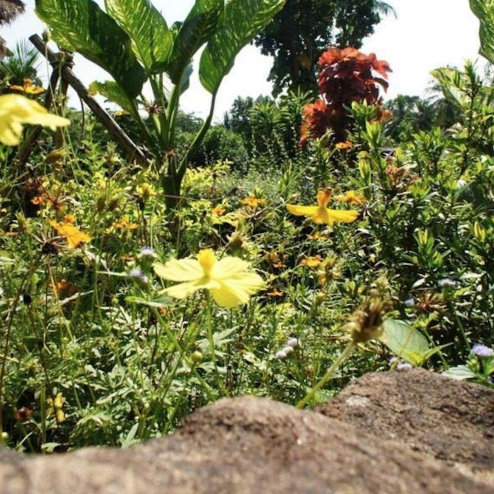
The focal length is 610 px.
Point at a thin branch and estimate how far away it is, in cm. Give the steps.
Pixel: (92, 104)
Opposite edges: (31, 35), (143, 161)
Size in the image = √((143 - 31)² + (161 - 35)²) = 169 px
Physical size ≈ 46.3 cm
Distance from the camera = focal length × physical size / size in the image = 610 × 46.3 / 169 = 167.1 cm
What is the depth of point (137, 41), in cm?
216.6
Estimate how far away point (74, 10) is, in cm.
199.0
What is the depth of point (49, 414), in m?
1.02
